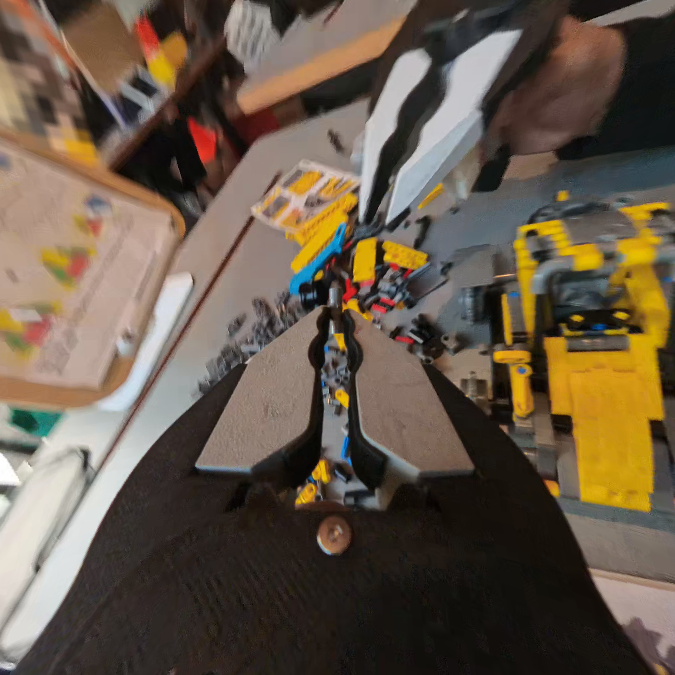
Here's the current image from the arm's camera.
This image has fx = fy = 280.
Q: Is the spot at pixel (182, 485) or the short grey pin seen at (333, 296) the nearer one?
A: The spot at pixel (182, 485) is closer.
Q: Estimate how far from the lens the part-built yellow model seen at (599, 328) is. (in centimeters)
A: Its depth is about 13.6 centimeters.
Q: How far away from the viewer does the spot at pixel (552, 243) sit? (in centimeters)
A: Maybe 13.9 centimeters.
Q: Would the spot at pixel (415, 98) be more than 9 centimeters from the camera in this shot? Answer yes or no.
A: Yes
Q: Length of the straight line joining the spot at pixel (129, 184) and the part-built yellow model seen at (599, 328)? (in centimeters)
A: Looks like 56.8 centimeters.
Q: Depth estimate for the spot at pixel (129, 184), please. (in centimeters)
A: Looks like 42.3 centimeters.
